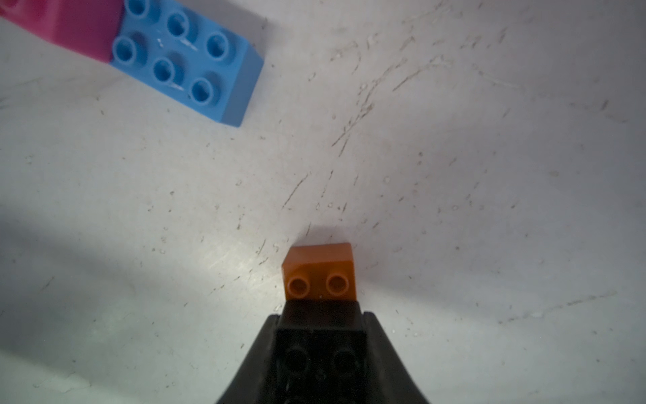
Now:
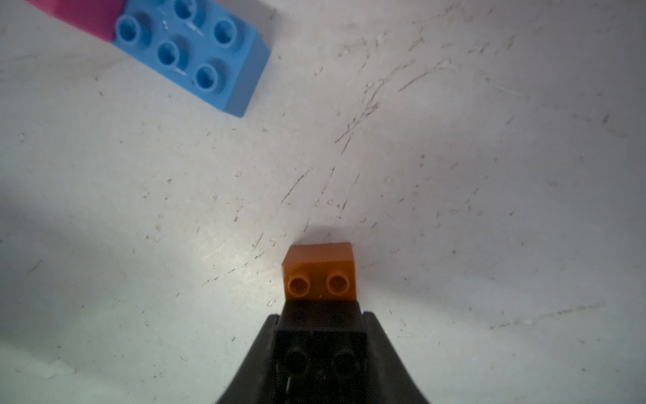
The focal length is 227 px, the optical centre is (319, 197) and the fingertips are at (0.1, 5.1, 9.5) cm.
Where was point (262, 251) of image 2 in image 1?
[266, 257]
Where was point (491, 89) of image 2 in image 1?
[485, 83]
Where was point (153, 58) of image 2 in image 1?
[150, 76]
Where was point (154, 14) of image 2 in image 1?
[148, 33]
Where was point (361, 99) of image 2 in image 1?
[356, 101]
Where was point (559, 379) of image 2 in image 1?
[573, 372]
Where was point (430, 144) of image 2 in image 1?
[427, 141]
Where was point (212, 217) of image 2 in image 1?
[215, 226]
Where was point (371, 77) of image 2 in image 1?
[364, 79]
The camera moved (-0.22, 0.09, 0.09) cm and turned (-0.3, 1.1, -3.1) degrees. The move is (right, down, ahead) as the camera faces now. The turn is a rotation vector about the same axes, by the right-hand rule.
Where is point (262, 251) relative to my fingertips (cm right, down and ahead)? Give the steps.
In image 1: (266, 257)
Lens distortion: small
With the camera's turn undone = (266, 257) rotated by (0.3, -1.1, 3.1) degrees = (258, 253)
Shift in x = 258 - 262 = -4 px, too small to triangulate
Estimated depth ≈ 11.8 cm
Right of the camera ≈ -2.9 cm
Down from the camera ≈ 2.6 cm
From the fingertips = (right, down, depth) - fingertips = (-2.9, 2.6, 11.8) - (0.1, 5.1, 9.5) = (-3.0, -2.5, 2.3) cm
Between the fingers? no
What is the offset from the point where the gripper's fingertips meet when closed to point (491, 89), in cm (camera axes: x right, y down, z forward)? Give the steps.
In image 1: (485, 83)
Lens distortion: small
With the camera's turn undone = (485, 83) rotated by (0.3, -1.1, 3.1) degrees = (485, 92)
Shift in x = 485 - 491 = -6 px, too small to triangulate
Estimated depth ≈ 10.0 cm
Right of the camera ≈ 7.6 cm
Down from the camera ≈ -4.4 cm
From the fingertips = (right, down, depth) - fingertips = (7.6, -4.4, 10.0) - (0.1, 5.1, 9.5) = (7.5, -9.5, 0.5) cm
Between the fingers? no
